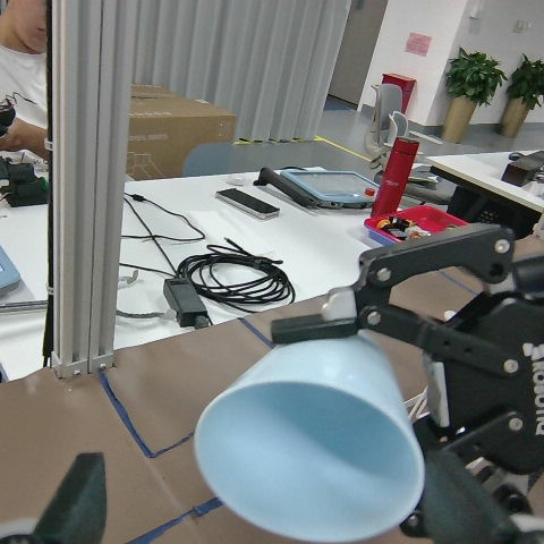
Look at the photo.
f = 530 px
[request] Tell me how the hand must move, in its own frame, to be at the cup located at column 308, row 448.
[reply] right: 22 millimeters, down: 27 millimeters, forward: 69 millimeters
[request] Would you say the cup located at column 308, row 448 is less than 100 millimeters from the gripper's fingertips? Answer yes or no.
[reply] yes
